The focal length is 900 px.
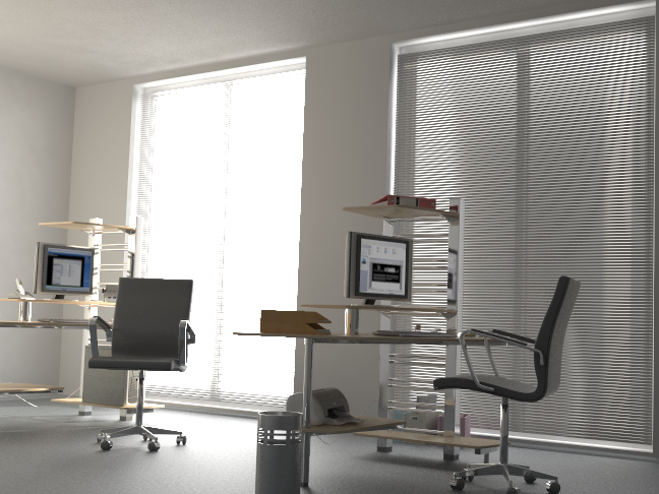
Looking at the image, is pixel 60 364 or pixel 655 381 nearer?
pixel 655 381

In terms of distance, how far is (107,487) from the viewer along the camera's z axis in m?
4.24

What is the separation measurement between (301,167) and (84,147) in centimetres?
250

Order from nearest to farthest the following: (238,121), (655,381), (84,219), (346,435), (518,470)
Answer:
(518,470) → (655,381) → (346,435) → (238,121) → (84,219)

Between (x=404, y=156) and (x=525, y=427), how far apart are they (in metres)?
2.18

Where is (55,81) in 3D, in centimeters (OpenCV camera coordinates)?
(-260, -157, 874)

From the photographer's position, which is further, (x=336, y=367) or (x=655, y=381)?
(x=336, y=367)

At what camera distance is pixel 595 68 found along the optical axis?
5954 millimetres

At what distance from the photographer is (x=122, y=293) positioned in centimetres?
596

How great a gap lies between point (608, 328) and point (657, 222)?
0.76 metres

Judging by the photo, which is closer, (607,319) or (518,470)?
(518,470)

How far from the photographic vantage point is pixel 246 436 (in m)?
6.17

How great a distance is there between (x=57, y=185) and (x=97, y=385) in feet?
8.81

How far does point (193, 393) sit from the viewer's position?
307 inches

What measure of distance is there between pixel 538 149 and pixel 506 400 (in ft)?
7.51

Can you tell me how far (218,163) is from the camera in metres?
8.02

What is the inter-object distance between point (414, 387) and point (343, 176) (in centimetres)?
208

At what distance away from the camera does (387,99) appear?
268 inches

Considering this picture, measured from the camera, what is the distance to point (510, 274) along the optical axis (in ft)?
20.3

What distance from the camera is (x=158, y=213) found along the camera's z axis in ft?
27.6

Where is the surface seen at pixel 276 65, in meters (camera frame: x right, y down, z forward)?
(-0.45, -1.53, 7.62)

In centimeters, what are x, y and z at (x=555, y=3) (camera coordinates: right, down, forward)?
(153, -165, 604)

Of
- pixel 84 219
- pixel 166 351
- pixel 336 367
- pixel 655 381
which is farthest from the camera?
pixel 84 219
